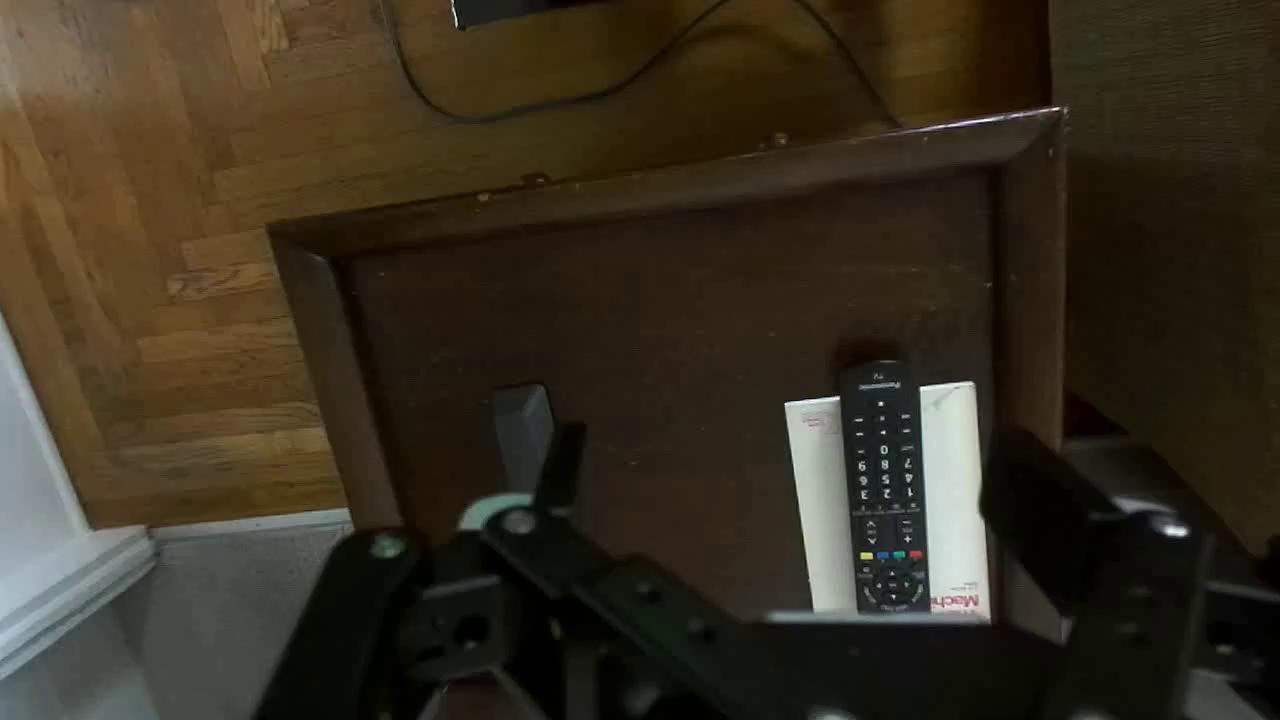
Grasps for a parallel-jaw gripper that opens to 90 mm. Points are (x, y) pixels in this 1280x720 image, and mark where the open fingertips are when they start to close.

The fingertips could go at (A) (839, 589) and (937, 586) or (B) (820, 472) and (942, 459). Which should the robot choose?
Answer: B

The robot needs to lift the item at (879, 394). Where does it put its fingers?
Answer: [[829, 476], [932, 469]]

